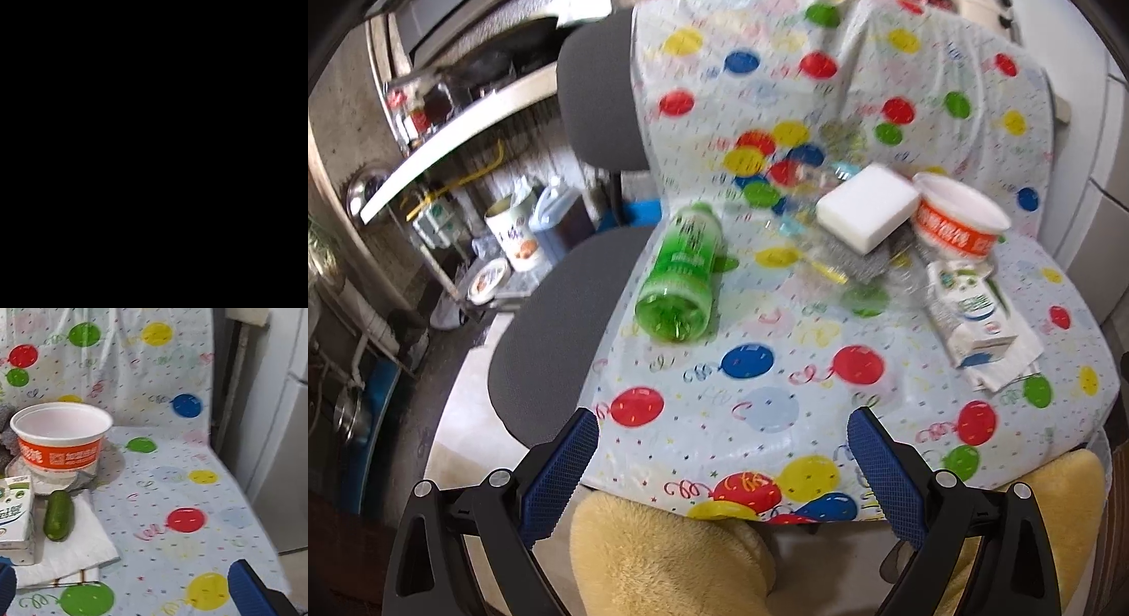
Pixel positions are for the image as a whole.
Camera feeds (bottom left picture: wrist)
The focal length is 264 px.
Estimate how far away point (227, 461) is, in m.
0.725
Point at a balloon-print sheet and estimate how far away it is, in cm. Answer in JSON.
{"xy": [164, 479], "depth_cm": 38.5}
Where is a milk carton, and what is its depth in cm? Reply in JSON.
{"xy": [5, 521], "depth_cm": 25.5}
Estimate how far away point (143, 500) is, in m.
0.349
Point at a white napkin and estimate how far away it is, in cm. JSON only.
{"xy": [87, 547], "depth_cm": 27.8}
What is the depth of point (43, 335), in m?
0.358
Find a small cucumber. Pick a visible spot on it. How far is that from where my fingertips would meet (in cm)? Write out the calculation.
Where the fingertips would meet: at (122, 566), depth ≈ 12.9 cm
Small cucumber: at (59, 514), depth ≈ 28.9 cm
Ahead = object depth - fingertip depth = 28.9 - 12.9 = 16.0 cm
Right of the fingertips ≈ -7.0 cm
Down from the fingertips ≈ -1.3 cm
Straight-line distance = sqrt(ahead^2 + right^2 + down^2) = sqrt(16.0^2 + (-7.0)^2 + (-1.3)^2) = 17.5 cm
